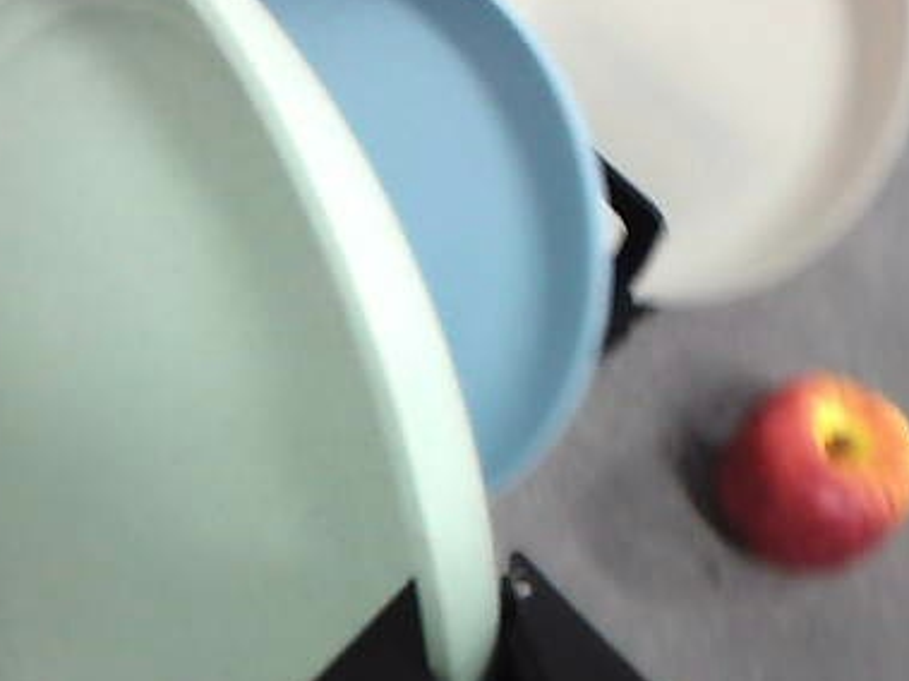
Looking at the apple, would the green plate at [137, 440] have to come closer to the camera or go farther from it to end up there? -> farther
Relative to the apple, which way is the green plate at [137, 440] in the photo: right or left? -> left
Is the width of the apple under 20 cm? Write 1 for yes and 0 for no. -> 1
